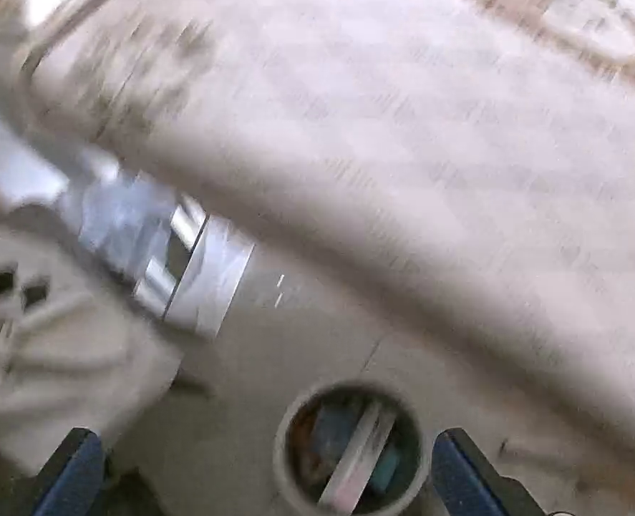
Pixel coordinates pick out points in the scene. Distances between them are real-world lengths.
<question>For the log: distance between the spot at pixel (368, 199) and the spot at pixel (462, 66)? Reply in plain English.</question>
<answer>roughly 15.8 centimetres</answer>
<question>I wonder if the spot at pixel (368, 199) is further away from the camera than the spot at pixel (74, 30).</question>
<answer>no</answer>
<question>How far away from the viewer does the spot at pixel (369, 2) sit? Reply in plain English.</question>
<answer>The spot at pixel (369, 2) sits about 35.7 centimetres away.</answer>
